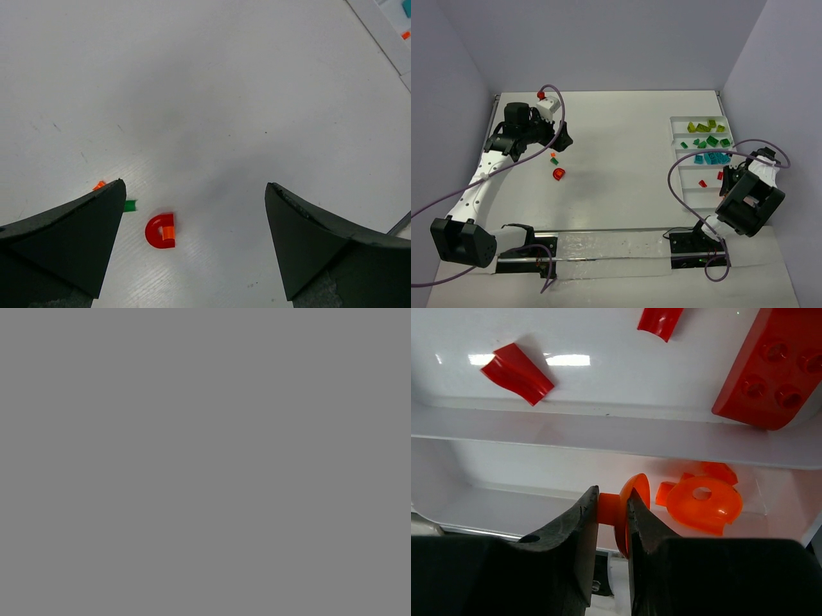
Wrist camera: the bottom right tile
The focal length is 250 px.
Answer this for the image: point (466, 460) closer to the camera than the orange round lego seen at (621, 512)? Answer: no
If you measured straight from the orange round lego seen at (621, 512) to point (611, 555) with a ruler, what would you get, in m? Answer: 0.140 metres
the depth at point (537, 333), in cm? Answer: 13.3 centimetres
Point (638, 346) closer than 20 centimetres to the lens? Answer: yes
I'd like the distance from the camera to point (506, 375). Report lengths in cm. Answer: 13.7 centimetres
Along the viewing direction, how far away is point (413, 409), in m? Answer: 0.170 metres
